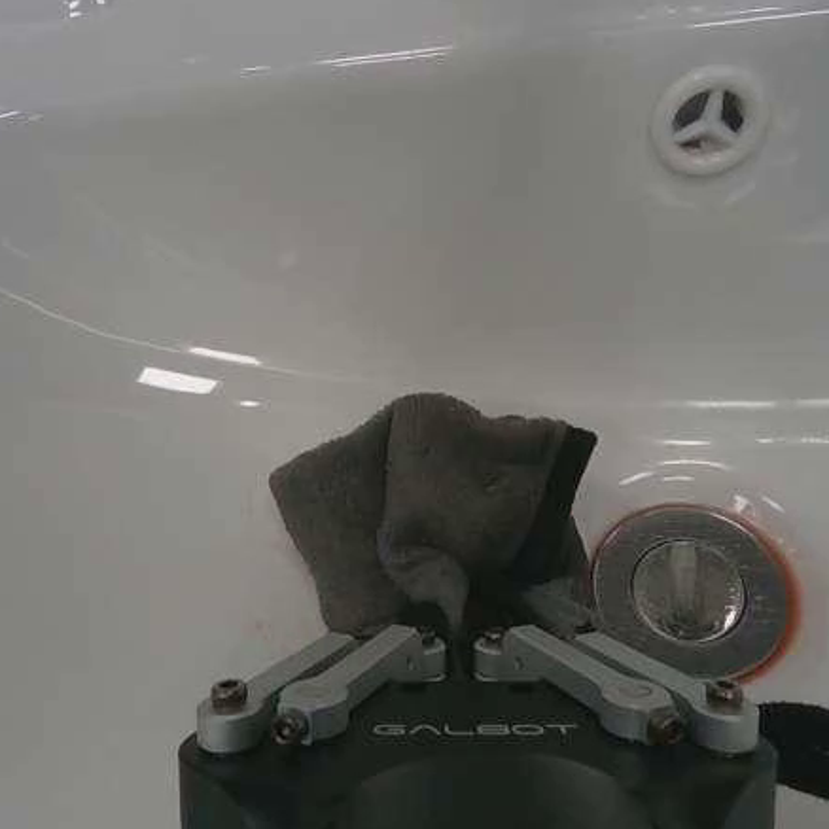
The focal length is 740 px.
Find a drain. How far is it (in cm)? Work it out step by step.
Pixel: (710, 120)
Edges: (673, 85), (745, 157)
Apparent size = √((745 - 673)² + (157 - 85)²) = 102 px
Real size ≈ 2.8 cm
Distance = focal length · real size / apparent size = 740 · 2.8 / 102 = 20.3 cm
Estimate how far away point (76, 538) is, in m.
0.267
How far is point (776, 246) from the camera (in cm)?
21.3
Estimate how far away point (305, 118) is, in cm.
21.6
